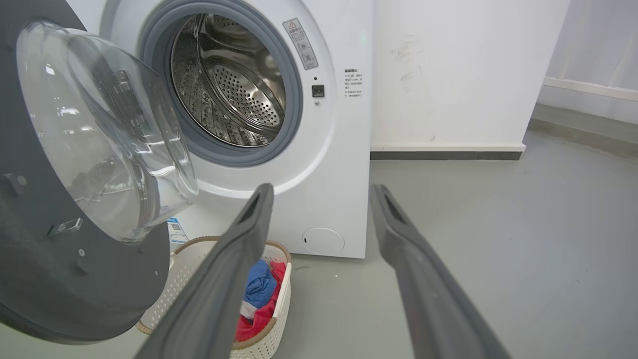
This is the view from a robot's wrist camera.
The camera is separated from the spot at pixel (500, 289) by 59 cm.
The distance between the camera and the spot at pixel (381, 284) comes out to 64 cm.
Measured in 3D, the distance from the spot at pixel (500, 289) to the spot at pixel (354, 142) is 53 cm.
